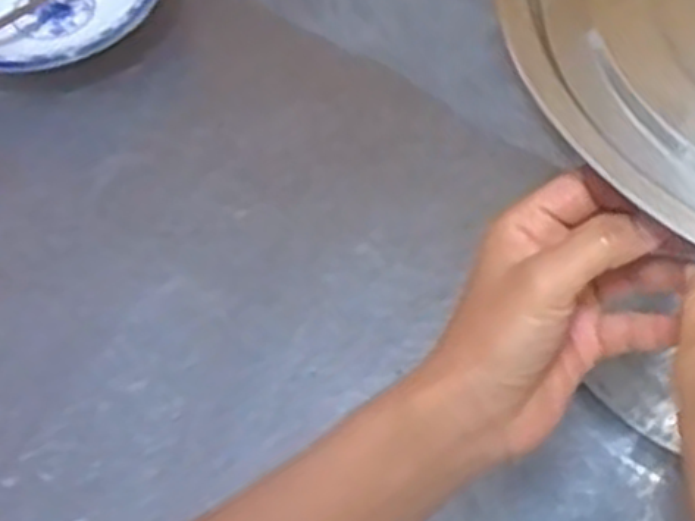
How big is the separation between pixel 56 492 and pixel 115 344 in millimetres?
97

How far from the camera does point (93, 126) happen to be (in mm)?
807

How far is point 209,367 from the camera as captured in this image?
27.81 inches

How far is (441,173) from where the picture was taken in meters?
0.759

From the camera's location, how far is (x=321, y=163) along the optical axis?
0.776 m

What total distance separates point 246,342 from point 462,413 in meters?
0.328

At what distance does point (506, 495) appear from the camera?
64.9cm

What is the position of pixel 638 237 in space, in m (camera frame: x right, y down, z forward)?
(0.105, -0.008, 0.380)

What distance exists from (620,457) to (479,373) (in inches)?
11.28

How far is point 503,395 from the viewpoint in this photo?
1.284ft

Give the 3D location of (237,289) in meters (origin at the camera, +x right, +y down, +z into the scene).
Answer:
(-0.067, 0.019, 0.733)

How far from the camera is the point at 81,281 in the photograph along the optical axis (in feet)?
2.466

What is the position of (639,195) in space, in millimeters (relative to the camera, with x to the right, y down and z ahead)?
(104, -23, 373)

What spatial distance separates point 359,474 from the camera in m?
0.406

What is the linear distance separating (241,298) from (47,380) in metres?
0.124

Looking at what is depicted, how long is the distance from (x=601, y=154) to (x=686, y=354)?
0.091 metres

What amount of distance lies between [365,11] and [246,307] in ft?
0.989

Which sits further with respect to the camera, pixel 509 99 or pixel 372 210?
pixel 372 210

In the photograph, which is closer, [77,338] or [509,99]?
[509,99]

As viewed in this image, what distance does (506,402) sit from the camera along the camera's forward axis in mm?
394
